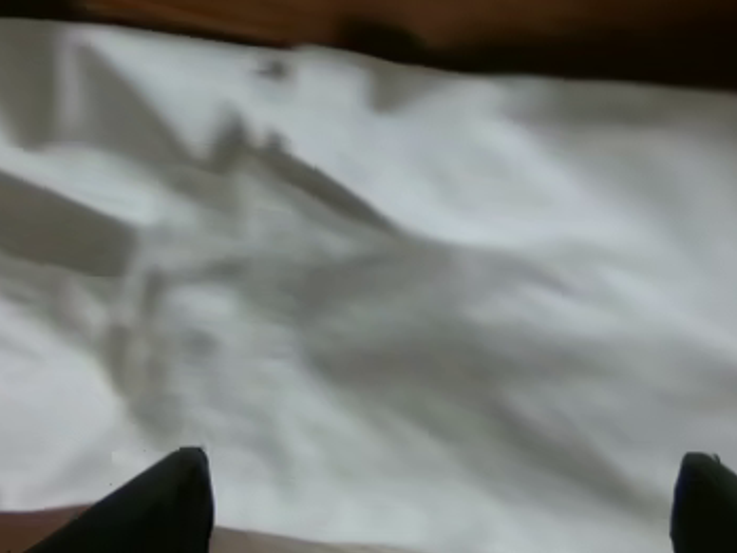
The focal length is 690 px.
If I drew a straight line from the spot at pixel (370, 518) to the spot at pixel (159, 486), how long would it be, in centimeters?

14.2 cm

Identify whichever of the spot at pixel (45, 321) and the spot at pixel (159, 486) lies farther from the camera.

the spot at pixel (45, 321)

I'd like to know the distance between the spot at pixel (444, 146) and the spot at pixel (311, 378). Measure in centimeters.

7.9 cm

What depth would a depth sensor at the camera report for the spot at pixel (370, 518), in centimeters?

21.4 cm

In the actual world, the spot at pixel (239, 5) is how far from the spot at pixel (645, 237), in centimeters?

14.2 cm

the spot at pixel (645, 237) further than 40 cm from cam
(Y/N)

N

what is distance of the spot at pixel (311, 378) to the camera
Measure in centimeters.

20.8 cm

